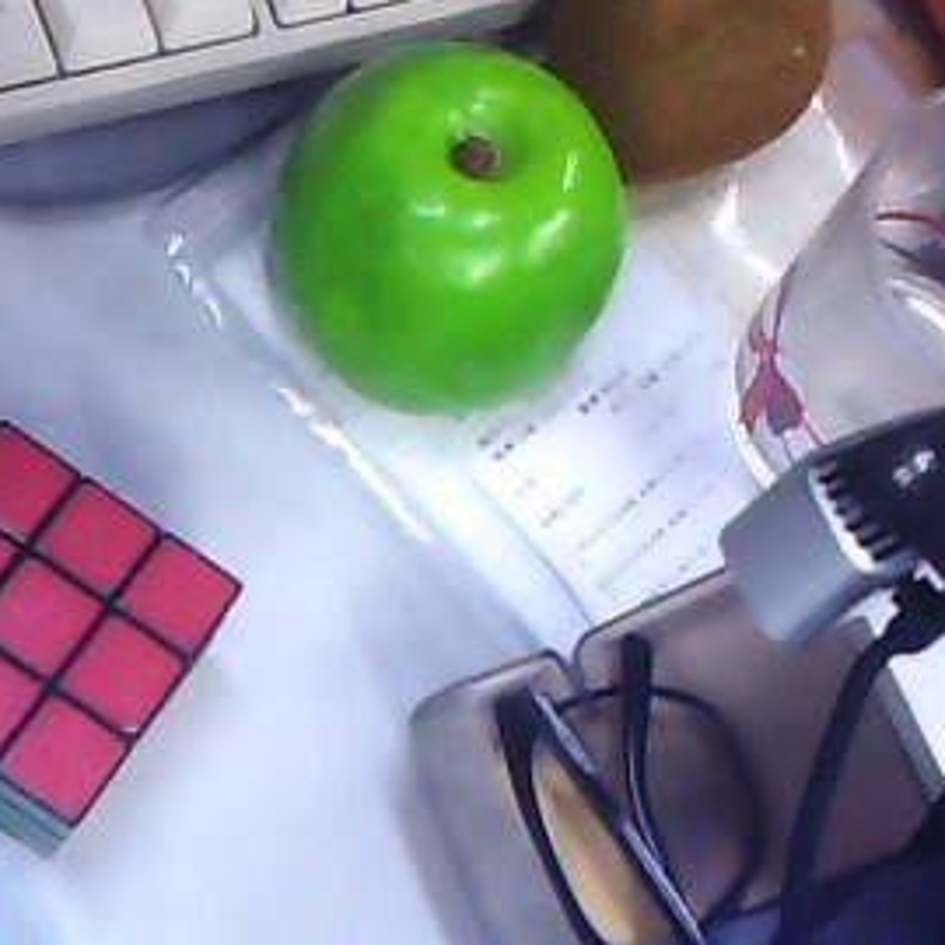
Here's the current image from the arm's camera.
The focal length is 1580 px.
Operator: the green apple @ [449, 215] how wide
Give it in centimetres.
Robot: About 7.6cm.
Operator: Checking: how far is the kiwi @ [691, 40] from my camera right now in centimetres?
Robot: I'd say 37.1cm.
